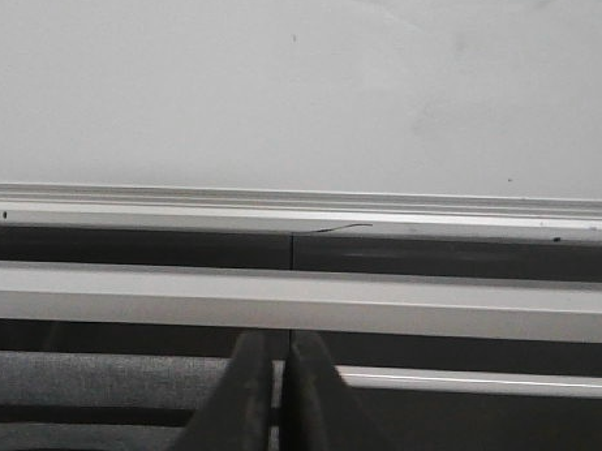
Depth to point (46, 106), please.
[A] 7.8 cm [B] 13.7 cm [C] 24.1 cm
[C]
Need depth of point (241, 422) from the camera.
[A] 8.2 cm [B] 18.0 cm [C] 39.4 cm
[A]
Report the depth value at point (441, 18).
[A] 21.5 cm [B] 10.8 cm
[A]
How far off is point (372, 56) from whoever took this picture?
[A] 22.4 cm [B] 13.6 cm
[A]
